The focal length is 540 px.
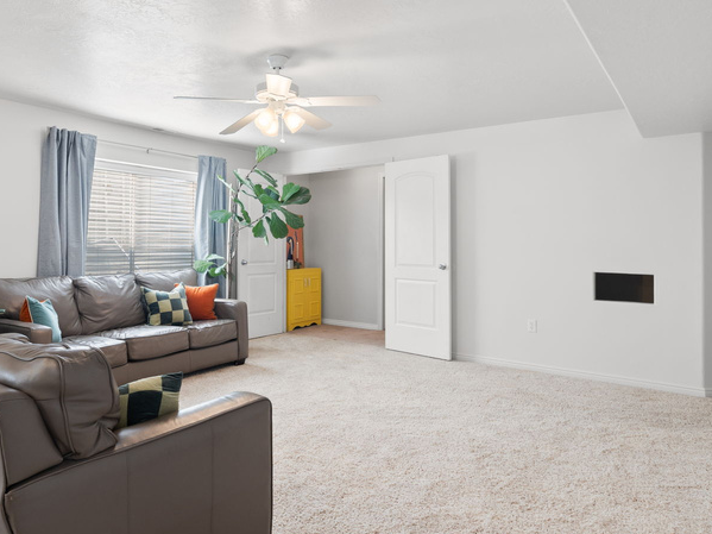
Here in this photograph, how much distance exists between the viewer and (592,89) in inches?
167

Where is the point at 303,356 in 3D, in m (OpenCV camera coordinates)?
(-0.57, 0.92, 5.61)

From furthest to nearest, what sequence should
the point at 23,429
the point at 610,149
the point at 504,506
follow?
the point at 610,149 → the point at 504,506 → the point at 23,429

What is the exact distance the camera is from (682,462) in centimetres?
327

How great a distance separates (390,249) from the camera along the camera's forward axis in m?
6.05

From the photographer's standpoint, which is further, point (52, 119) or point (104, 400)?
point (52, 119)

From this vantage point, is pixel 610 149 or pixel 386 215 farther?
pixel 386 215

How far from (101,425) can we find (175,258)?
464 cm

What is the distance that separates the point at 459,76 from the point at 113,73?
238cm

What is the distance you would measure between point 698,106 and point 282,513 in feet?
11.7

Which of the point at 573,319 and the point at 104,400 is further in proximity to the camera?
the point at 573,319

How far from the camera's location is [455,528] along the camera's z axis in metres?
2.36

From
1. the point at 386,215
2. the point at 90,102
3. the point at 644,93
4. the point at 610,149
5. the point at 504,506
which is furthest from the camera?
the point at 386,215

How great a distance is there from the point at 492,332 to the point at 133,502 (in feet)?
14.8

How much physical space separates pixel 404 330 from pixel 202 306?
2.18 m

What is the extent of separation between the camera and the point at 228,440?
5.78 feet

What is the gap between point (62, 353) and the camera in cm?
136

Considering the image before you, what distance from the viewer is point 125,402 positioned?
162 cm

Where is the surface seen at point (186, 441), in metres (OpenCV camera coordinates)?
(-0.52, 0.53, 1.60)

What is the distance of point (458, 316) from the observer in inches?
225

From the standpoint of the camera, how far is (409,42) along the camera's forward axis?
311 centimetres

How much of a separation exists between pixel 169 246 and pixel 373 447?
11.7 ft

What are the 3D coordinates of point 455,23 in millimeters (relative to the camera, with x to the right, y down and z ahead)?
(503, -1277, 2865)
